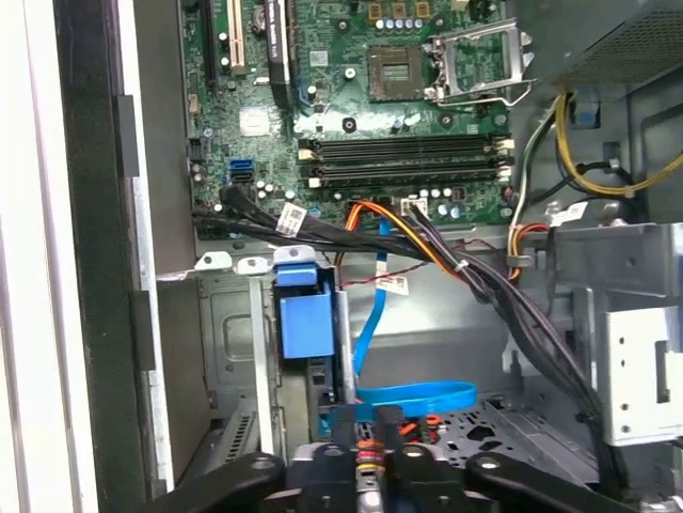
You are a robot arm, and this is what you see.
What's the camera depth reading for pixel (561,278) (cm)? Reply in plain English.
27.7 cm from the camera.

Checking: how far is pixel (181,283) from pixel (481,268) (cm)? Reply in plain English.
Estimated: 19.8 cm.

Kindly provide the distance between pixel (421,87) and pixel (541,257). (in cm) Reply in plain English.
Just about 15.5 cm.

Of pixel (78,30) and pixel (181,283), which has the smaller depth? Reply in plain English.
Closer: pixel (78,30)

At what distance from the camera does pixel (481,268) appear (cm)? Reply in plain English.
Somewhere near 27.3 cm.

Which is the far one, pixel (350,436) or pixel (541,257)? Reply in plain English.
Pixel (541,257) is deeper.

